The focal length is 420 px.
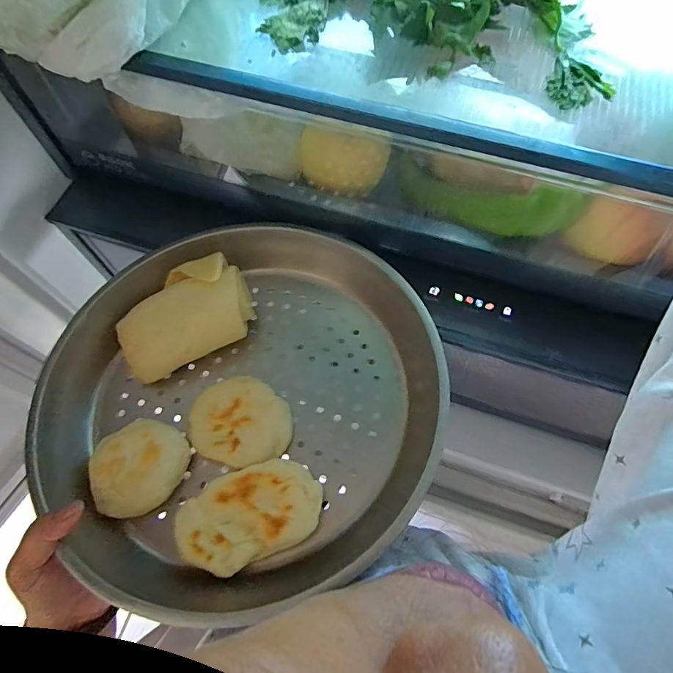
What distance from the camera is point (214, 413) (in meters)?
0.351

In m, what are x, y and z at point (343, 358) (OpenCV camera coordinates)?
(0.006, 0.021, 0.391)

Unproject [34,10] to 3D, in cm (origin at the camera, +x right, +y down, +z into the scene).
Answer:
(-18.8, -20.3, 26.2)

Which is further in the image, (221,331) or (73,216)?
(73,216)

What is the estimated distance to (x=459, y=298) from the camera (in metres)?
0.433

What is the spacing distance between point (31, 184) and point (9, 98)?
0.277 feet

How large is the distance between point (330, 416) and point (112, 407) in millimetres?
197

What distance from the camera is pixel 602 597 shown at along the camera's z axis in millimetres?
176

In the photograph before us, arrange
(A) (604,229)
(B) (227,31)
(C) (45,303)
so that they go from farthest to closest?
1. (C) (45,303)
2. (A) (604,229)
3. (B) (227,31)

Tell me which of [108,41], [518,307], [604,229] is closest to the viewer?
[108,41]

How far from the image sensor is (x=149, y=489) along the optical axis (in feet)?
1.073

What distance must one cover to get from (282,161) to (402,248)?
15.2 cm

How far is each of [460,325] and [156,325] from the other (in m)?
0.290

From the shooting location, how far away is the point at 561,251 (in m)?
0.400

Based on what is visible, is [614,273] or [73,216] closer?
[614,273]

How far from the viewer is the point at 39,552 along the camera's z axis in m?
0.274

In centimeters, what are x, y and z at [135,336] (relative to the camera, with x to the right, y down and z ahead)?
(-17.8, 0.0, 37.2)

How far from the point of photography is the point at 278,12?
338mm

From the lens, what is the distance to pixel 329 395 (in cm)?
37.4

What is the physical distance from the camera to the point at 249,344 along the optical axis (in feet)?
1.327

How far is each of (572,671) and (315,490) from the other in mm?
190

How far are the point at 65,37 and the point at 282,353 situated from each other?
0.933 ft

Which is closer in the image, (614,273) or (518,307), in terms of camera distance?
(614,273)
